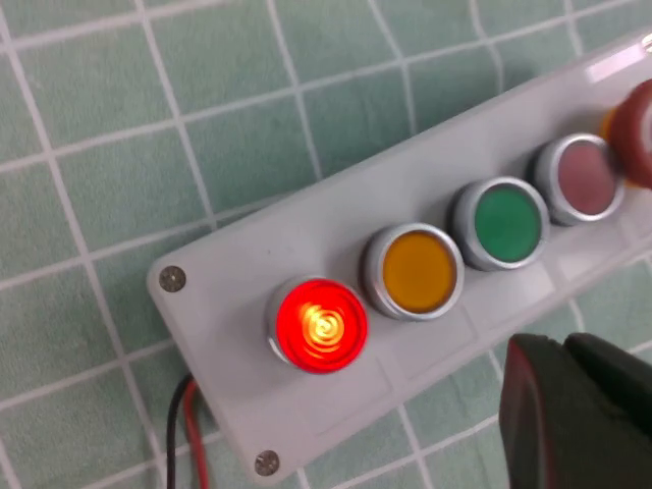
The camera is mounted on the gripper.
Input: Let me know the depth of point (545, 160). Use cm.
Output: Its depth is about 19 cm.
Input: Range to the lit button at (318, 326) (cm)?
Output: That's 16 cm.
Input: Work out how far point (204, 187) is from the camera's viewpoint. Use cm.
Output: That's 23 cm.
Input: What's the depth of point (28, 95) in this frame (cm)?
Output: 22 cm or so.
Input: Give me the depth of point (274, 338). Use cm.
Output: It's roughly 16 cm from the lens.
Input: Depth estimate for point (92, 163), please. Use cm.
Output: It's roughly 22 cm from the lens.
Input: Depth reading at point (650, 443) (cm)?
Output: Roughly 8 cm.
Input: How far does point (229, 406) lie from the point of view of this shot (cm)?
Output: Estimated at 16 cm.
